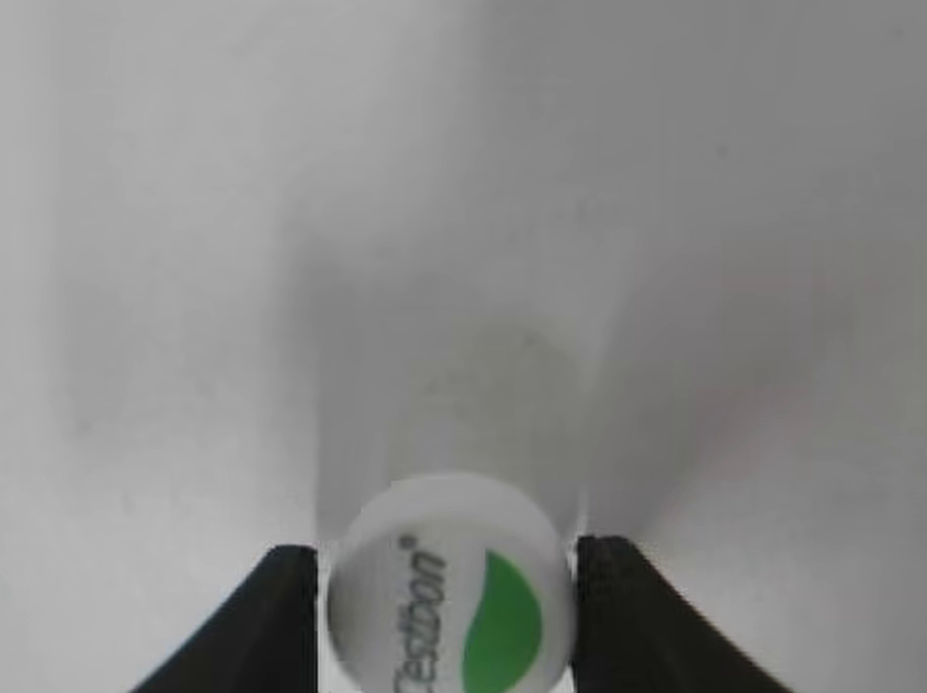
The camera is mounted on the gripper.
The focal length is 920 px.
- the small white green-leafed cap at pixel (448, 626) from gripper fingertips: 1.3 centimeters
